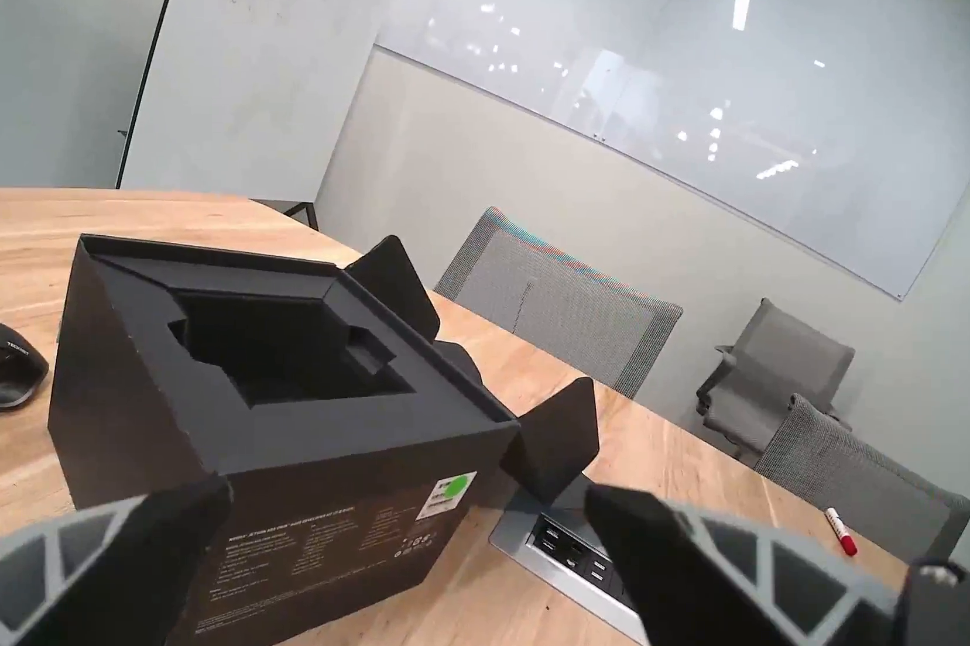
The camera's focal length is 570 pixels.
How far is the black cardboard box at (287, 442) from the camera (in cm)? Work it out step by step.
Real span ≈ 26.7 cm
Endpoints: (209, 249), (355, 609)
Apparent span = √((355 - 209)² + (609 - 249)²) = 388 px
Distance = focal length × real span / apparent span = 570 × 26.7 / 388 = 39.2 cm
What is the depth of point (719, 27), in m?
2.235
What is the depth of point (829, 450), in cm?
95.2
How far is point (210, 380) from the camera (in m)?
0.280
